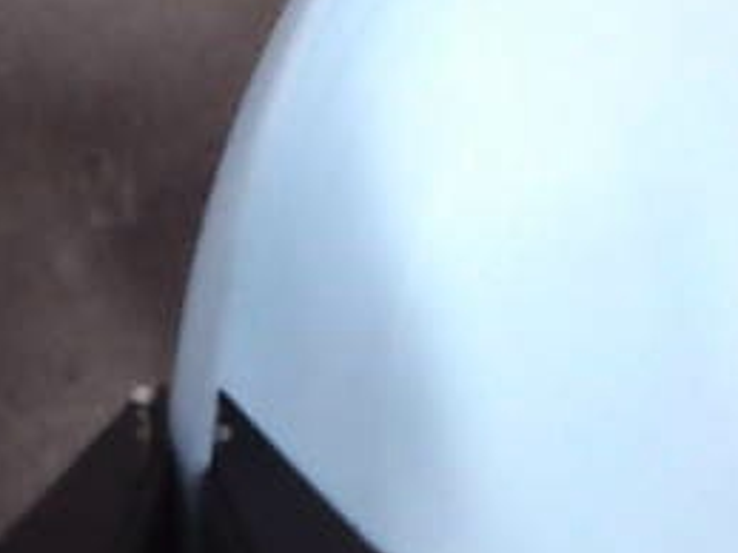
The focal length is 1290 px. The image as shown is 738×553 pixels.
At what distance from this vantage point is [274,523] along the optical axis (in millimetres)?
102

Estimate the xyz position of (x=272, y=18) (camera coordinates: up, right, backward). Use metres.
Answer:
(0.070, -0.026, -0.347)

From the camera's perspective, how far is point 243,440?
118 millimetres

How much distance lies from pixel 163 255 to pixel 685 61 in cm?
17.1

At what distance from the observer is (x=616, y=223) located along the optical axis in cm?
18.1

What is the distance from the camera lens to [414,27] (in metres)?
0.16

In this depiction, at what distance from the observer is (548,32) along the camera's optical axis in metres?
0.17

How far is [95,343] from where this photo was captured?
31.5cm

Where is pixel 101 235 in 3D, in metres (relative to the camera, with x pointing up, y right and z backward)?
(0.010, -0.067, -0.322)

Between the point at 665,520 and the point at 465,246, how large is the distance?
52 mm

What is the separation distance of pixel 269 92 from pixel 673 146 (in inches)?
3.15

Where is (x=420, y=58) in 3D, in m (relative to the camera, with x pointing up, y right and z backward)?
(0.026, 0.006, -0.158)

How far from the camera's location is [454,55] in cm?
16.1

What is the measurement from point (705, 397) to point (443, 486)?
0.148 feet

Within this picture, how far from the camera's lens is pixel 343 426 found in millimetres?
157

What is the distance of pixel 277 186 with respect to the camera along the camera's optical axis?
0.474 ft
